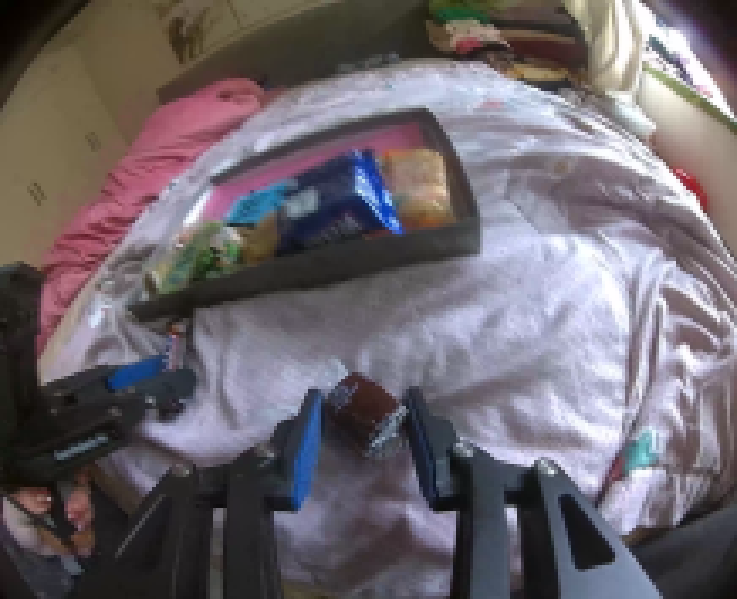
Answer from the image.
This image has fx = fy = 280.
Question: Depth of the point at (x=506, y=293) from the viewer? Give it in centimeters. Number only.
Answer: 13.5

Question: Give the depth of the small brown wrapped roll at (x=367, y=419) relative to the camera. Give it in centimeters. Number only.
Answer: 10.1

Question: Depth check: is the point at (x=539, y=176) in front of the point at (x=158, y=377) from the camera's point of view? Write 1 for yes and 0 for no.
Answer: 0

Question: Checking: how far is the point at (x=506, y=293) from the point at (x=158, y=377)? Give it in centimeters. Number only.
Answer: 21.2

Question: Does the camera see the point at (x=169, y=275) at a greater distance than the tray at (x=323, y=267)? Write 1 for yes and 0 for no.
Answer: 1

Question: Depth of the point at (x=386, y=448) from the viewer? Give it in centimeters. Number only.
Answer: 10.7

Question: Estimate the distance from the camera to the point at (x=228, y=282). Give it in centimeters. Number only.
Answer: 16.5

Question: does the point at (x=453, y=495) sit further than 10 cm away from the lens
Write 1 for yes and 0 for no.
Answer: 0

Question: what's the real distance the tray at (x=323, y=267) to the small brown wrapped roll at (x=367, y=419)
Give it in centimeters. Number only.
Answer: 8.8

